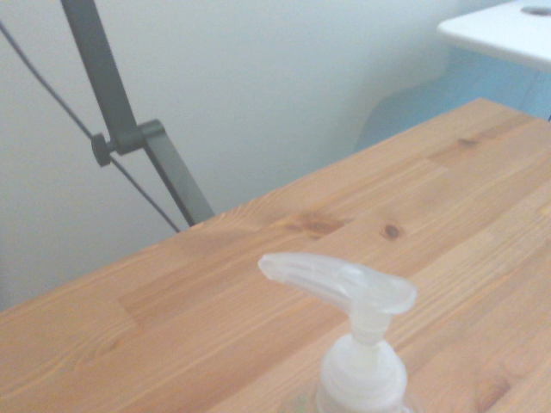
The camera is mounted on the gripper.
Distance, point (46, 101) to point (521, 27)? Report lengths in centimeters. 76.8 cm.
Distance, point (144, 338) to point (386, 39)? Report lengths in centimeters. 82.0 cm.
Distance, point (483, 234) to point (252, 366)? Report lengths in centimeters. 23.9 cm.
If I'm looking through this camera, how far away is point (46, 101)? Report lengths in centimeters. 70.4 cm.
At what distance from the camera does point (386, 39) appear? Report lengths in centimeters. 100.3 cm.
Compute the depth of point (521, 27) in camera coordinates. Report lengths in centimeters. 89.3 cm.
